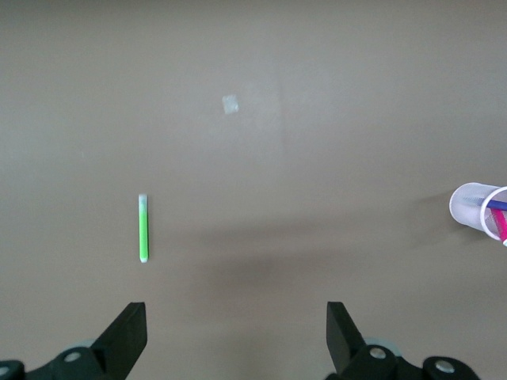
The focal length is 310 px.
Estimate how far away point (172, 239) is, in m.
0.61
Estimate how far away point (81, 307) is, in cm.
64.1
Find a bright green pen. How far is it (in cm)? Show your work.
Location: (143, 198)
Opposite edges: (142, 194), (144, 262)
Size in pixels = √((144 - 142)² + (262 - 194)²) = 68 px
Real size ≈ 13.8 cm
Distance from the camera = focal length · real size / size in pixels = 310 · 13.8 / 68 = 62.9 cm
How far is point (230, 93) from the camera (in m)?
0.56
